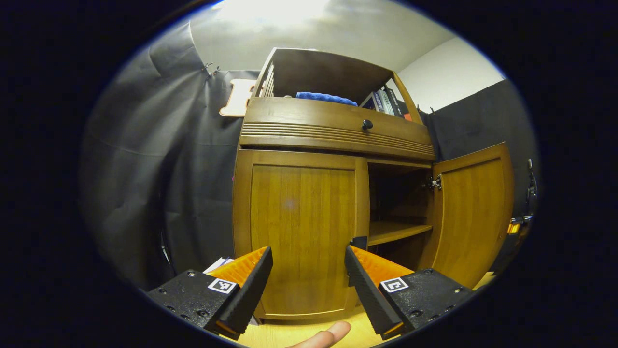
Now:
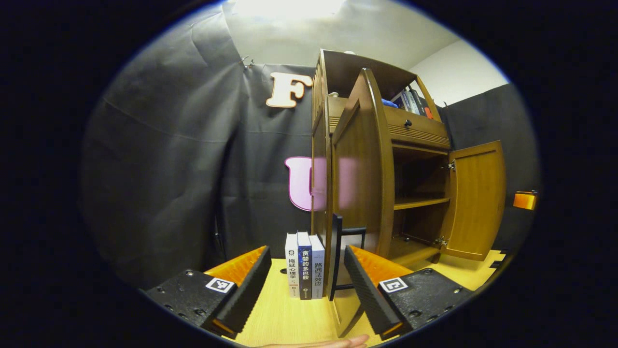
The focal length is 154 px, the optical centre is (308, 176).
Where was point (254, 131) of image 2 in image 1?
[205, 143]
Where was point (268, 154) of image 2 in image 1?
[216, 169]
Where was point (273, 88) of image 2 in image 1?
[230, 96]
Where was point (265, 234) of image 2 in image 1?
[214, 254]
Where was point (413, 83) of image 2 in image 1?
[389, 82]
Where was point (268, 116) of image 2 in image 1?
[221, 127]
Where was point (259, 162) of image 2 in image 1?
[206, 176]
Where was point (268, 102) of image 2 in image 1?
[222, 111]
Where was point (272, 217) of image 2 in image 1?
[219, 235]
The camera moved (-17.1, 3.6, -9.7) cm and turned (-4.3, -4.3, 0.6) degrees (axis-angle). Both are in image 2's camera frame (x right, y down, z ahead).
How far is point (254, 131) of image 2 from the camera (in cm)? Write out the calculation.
Same point in image 1: (205, 143)
Lens distortion: too large to triangulate
Depth by eye ≈ 69.9 cm
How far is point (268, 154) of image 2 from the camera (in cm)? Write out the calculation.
Same point in image 1: (216, 169)
Lens distortion: too large to triangulate
Depth by eye ≈ 71.8 cm
